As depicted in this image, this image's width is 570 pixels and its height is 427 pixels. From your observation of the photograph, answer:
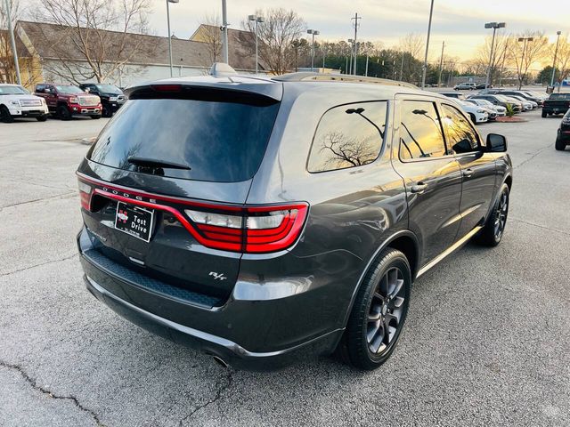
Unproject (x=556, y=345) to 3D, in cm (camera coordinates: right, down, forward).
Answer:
(196, 96, 308)

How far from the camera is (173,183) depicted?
82.5 inches

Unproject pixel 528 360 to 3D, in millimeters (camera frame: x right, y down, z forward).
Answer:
(1658, 1003, 2902)

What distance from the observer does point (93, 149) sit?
2.81 metres

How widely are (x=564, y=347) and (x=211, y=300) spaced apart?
2.62 metres

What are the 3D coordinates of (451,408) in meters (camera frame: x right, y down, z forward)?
(0.95, 1.12, 2.45)

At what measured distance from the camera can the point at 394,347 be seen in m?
2.96

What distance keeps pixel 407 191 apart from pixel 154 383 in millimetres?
2004

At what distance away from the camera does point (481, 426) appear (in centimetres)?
231

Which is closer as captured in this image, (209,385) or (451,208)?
(209,385)

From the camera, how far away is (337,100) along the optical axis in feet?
8.02

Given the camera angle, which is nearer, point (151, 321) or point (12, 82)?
point (151, 321)

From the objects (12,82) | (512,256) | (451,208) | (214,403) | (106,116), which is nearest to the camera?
(214,403)

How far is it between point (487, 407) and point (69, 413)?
7.76 feet

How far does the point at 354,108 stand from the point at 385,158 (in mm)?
388

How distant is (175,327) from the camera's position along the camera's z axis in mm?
2188

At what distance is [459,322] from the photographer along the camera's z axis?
339 centimetres

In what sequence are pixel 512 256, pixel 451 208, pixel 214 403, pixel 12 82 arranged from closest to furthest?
pixel 214 403, pixel 451 208, pixel 512 256, pixel 12 82

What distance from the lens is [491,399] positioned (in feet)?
8.27

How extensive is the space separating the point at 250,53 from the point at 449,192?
59054 millimetres

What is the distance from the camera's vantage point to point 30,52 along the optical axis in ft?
121

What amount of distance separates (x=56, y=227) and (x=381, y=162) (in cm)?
448
